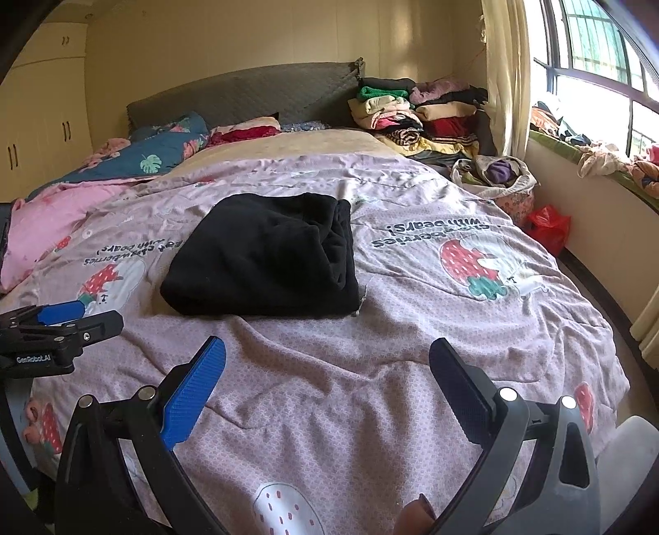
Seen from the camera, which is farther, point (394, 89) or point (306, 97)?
point (306, 97)

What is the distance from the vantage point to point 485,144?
136.4 centimetres

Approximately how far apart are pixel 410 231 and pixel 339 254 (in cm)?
16.1

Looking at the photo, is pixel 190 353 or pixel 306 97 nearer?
pixel 190 353

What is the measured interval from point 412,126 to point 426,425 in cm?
170.7

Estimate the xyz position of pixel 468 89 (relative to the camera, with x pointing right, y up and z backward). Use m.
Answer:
(1.061, 1.367, -1.318)

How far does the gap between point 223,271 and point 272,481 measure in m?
0.183

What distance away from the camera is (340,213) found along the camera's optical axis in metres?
0.351

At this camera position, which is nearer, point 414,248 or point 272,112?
point 414,248

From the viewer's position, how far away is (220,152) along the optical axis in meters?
1.173

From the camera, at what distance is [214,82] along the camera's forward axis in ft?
4.971

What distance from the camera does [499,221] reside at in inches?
15.27

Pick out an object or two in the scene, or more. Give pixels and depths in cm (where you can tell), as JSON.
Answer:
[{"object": "window", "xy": [597, 61]}, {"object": "quilt", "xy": [370, 390], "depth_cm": 17.2}, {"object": "cloth basket", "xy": [498, 173], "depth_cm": 112.1}, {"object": "red bag", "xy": [547, 222]}]

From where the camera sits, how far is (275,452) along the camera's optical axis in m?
0.136

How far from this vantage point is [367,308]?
23.5 centimetres

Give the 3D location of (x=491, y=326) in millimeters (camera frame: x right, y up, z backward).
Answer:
(164, -57, -211)

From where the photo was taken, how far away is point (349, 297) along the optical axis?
0.232 metres

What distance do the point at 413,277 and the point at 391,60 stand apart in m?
2.476
